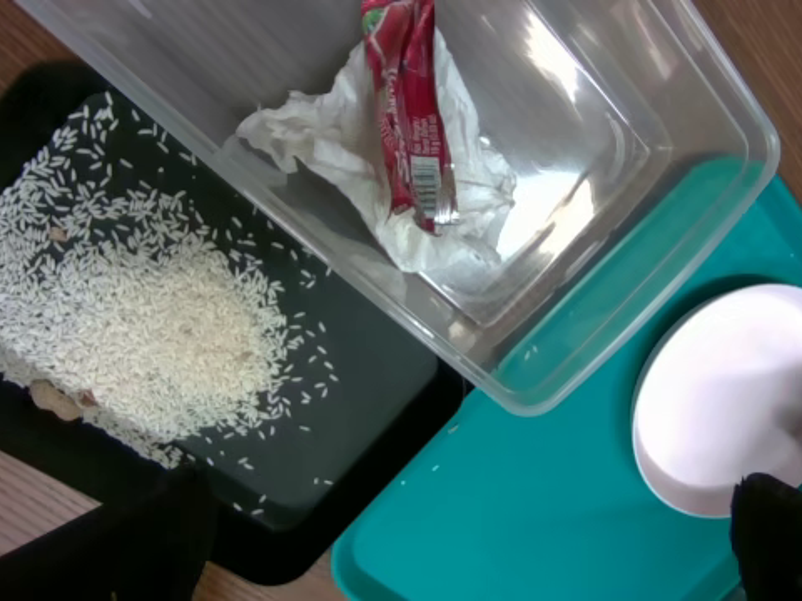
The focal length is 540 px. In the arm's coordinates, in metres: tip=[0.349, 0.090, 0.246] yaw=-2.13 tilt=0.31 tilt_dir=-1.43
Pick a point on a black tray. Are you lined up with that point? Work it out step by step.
Black tray: at (271, 548)
Where the gripper would land: (382, 261)
Error right in the picture ≈ -0.079 m
Error up in the picture ≈ -0.194 m
Picture right, in the arm's axes = (cos(yaw), sin(yaw)) = (cos(-2.13), sin(-2.13)) = (-0.531, -0.848)
Picture up, in the arm's axes = (-sin(yaw), cos(yaw)) = (0.848, -0.531)
Move = error right · picture right + error up · picture up = -0.079 · (-0.531, -0.848) + (-0.194) · (0.848, -0.531) = (-0.123, 0.170) m
Goal = tip + move = (0.349, 0.090) + (-0.123, 0.170) = (0.226, 0.260) m
Length of the move = √((-0.123)² + 0.170²) = 0.210 m
Lined up (within 0.02 m)? 0.210 ≥ 0.02, so no
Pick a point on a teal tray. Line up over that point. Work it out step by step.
Teal tray: at (517, 516)
Where the gripper would land: (382, 261)
Error right in the picture ≈ 0.094 m
Error up in the picture ≈ -0.202 m
Picture right, in the arm's axes = (cos(yaw), sin(yaw)) = (cos(-2.13), sin(-2.13)) = (-0.531, -0.848)
Picture up, in the arm's axes = (-sin(yaw), cos(yaw)) = (0.848, -0.531)
Move = error right · picture right + error up · picture up = 0.094 · (-0.531, -0.848) + (-0.202) · (0.848, -0.531) = (-0.221, 0.028) m
Goal = tip + move = (0.349, 0.090) + (-0.221, 0.028) = (0.128, 0.118) m
Length of the move = √((-0.221)² + 0.028²) = 0.223 m
Lined up already (within 0.02 m)? 0.223 ≥ 0.02, so no
